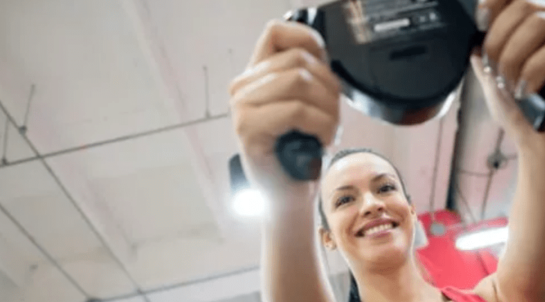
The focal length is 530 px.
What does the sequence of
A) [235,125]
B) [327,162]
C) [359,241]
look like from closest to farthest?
1. [235,125]
2. [359,241]
3. [327,162]

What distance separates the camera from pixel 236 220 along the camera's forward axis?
5.14m

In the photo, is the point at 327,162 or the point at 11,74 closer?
the point at 327,162

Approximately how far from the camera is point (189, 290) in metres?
5.40

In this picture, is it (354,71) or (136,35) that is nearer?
(354,71)

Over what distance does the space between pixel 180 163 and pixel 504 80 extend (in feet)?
13.7

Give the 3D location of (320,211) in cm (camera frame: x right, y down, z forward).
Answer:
(10, 13, 112)

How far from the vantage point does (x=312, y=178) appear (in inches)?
21.6

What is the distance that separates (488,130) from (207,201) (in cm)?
237

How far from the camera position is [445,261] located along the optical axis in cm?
420

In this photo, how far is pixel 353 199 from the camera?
984 mm

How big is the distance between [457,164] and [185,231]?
8.88ft

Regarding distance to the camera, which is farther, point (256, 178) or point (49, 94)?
point (49, 94)

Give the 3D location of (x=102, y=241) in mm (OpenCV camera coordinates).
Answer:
(-1645, 882, 5061)

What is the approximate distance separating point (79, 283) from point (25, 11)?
9.75 feet

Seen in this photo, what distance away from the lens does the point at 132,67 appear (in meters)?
3.75

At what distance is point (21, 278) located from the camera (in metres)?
5.43

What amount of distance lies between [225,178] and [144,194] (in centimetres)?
81

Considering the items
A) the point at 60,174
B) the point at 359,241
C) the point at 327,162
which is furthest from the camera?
the point at 60,174

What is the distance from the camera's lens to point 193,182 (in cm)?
485

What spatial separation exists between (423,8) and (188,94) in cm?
337

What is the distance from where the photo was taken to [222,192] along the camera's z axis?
4.82 m

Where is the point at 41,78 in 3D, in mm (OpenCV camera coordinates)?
(-1639, -512, 3757)
